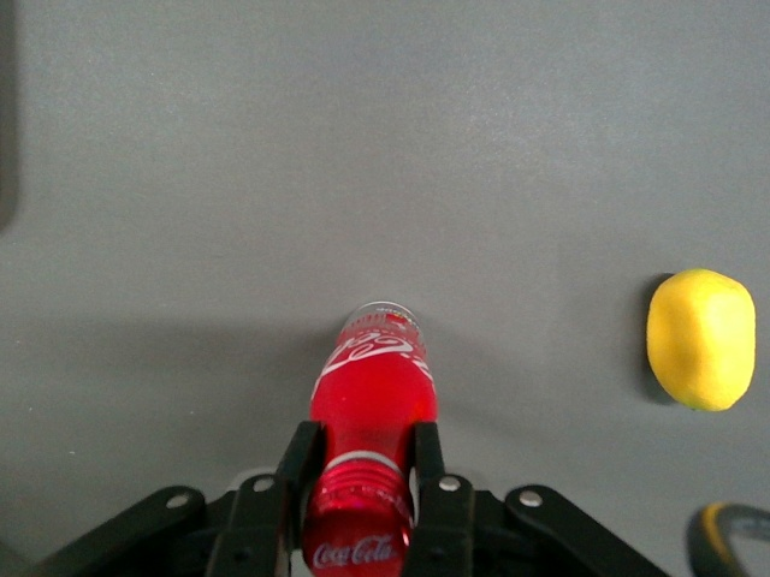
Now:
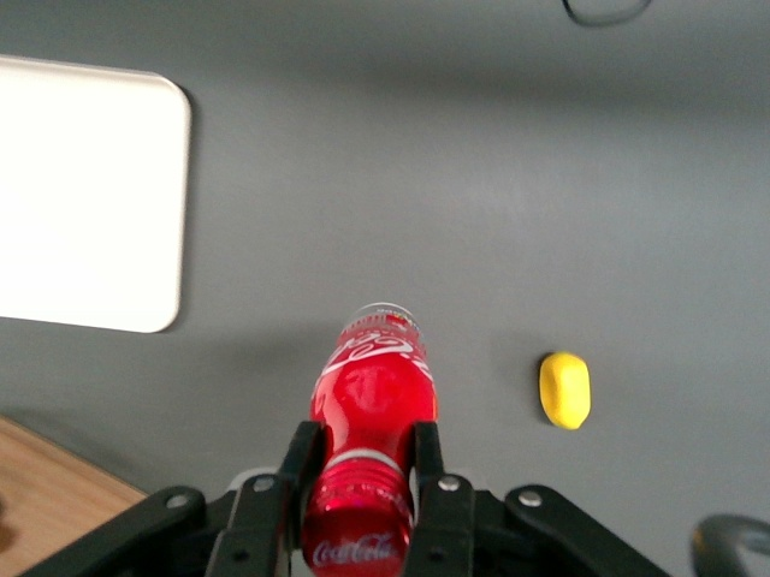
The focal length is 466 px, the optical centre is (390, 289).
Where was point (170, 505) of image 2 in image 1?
on the gripper
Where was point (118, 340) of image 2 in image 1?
out of view
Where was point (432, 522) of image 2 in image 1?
on the gripper
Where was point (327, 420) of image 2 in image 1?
moved
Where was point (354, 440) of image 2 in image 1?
moved
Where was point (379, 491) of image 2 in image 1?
moved
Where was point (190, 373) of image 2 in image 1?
[12, 301]
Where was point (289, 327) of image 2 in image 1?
[188, 214]
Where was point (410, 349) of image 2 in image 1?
moved
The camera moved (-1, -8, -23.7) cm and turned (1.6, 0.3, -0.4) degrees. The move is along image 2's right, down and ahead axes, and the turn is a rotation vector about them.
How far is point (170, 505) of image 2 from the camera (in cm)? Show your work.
Same point in image 1: it moves with the camera, so can't triangulate
Depth ~ 10.0 cm
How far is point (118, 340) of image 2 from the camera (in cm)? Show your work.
Same point in image 1: out of view, so can't triangulate
Depth ~ 51.0 cm
